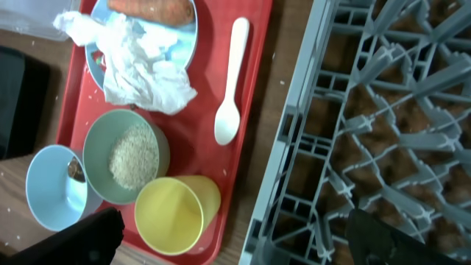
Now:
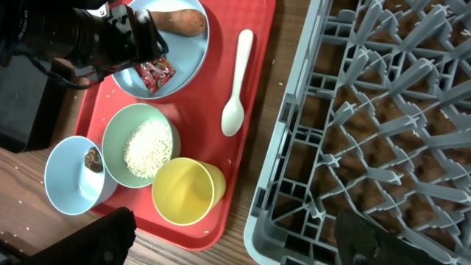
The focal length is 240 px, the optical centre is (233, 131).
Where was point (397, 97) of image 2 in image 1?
[422, 100]
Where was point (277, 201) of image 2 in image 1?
[277, 220]
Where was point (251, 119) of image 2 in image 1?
[248, 124]
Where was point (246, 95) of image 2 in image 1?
[242, 96]
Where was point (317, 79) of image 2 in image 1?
[325, 77]
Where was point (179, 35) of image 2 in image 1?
[164, 26]
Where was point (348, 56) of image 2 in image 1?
[363, 49]
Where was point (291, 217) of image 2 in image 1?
[294, 238]
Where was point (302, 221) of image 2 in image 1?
[307, 244]
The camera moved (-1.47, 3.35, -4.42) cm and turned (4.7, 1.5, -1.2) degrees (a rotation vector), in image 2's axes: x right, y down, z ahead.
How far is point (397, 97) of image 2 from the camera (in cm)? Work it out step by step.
Match in image 1: (422, 100)
Lens distortion: small
With the camera's turn undone = (422, 100) rotated by (-4.7, -1.5, 1.2) degrees = (411, 124)
Disparity in y = 124 - 97 = 27 px
Pixels from centre = 124 - 131 = -7 px
Depth = (focal length · move down - pixels from centre · move ahead) / disparity = (240 · 3.35 - (-7) · (-4.42)) / 27 = (804 - 30.94) / 27 = 773.06 / 27 = 28.6 cm
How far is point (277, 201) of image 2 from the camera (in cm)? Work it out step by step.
Match in image 1: (277, 220)
Lens distortion: small
With the camera's turn undone = (277, 220) rotated by (-4.7, -1.5, 1.2) degrees = (270, 244)
Disparity in y = 244 - 201 = 43 px
Pixels from centre = 244 - 131 = 113 px
Depth = (focal length · move down - pixels from centre · move ahead) / disparity = (240 · 3.35 - 113 · (-4.42)) / 43 = (804 - (-499.46)) / 43 = 1303.46 / 43 = 30.3 cm
